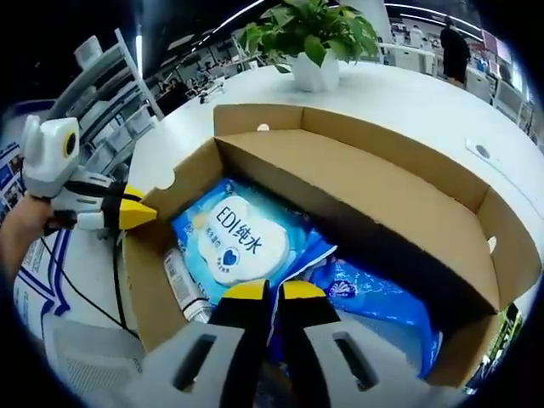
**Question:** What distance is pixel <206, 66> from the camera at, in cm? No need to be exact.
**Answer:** 439 cm.

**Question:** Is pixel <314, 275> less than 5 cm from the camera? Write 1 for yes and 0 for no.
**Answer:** 0

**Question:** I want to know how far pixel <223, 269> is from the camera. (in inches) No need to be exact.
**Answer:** 6 in.

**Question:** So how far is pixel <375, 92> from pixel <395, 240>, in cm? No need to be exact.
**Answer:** 47 cm.

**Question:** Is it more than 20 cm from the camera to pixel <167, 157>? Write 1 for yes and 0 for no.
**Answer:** 1

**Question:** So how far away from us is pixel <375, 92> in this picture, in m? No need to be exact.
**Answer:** 0.36 m.

